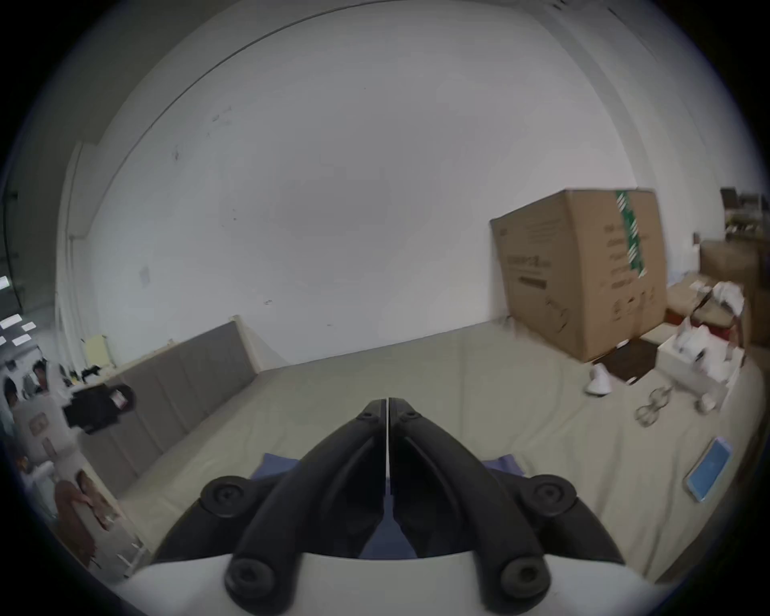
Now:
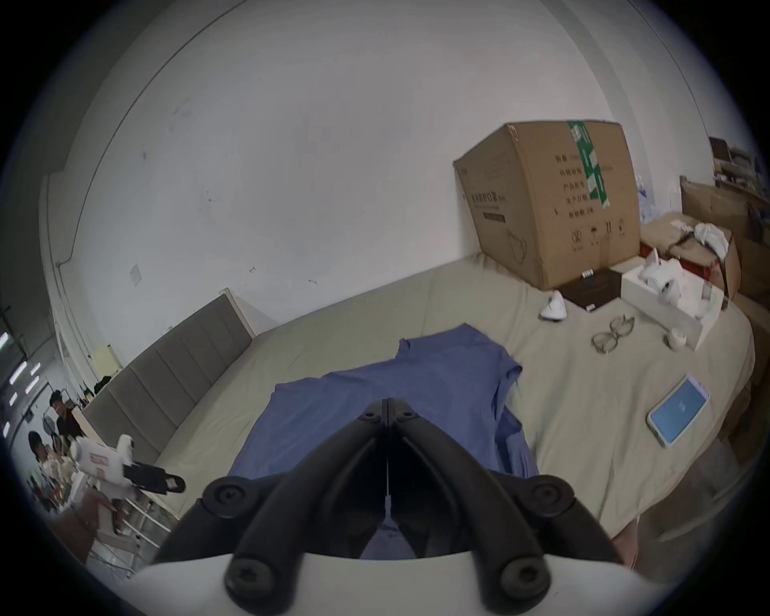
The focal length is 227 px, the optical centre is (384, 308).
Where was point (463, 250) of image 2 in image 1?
[491, 312]
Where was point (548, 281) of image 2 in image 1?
[587, 352]
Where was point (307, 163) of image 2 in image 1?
[344, 201]
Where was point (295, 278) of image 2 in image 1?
[313, 319]
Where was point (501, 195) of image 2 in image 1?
[546, 261]
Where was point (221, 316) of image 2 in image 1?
[227, 343]
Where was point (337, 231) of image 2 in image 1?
[365, 278]
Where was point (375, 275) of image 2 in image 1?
[399, 329]
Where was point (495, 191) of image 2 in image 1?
[538, 256]
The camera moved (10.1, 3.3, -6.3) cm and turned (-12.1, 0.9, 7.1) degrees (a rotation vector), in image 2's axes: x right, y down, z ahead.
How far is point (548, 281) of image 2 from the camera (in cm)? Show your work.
In image 1: (587, 352)
Lens distortion: too large to triangulate
Depth by eye ≈ 56.7 cm
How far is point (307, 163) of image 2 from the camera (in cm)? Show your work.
In image 1: (344, 201)
Lens distortion: too large to triangulate
Depth by eye ≈ 97.1 cm
